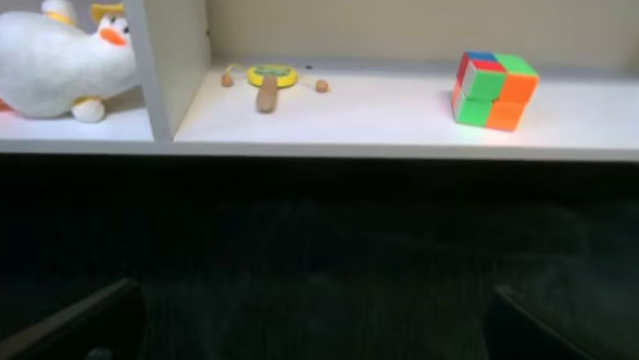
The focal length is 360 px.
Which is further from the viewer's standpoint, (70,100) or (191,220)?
(191,220)

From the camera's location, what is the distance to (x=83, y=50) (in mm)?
238

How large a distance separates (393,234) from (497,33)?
0.290m

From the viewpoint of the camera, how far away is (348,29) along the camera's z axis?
40.8cm

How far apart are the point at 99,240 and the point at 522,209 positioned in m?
0.382

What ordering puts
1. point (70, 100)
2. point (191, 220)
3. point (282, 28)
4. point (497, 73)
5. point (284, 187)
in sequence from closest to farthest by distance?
point (70, 100), point (497, 73), point (191, 220), point (284, 187), point (282, 28)

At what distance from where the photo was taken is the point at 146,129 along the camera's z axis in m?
0.266

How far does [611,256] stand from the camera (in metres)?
0.307

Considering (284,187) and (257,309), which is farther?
(284,187)

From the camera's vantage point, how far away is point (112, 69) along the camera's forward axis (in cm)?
24.5

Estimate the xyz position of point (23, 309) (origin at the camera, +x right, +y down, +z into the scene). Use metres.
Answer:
(-0.203, 0.089, 0.240)

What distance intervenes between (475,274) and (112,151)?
29.5 centimetres

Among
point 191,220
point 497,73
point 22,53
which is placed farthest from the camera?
point 191,220

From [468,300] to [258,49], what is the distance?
1.096 ft

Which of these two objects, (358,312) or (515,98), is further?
(515,98)

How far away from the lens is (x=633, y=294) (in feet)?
0.912

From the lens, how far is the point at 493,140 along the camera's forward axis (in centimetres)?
29.8

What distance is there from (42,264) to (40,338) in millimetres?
261

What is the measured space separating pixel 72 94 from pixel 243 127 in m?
0.123

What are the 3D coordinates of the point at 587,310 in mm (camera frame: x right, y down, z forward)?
(198, 97, 264)

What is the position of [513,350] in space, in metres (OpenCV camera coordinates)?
(0.045, 0.040, 0.083)

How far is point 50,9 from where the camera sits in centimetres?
25.0

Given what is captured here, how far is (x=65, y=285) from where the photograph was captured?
0.255m
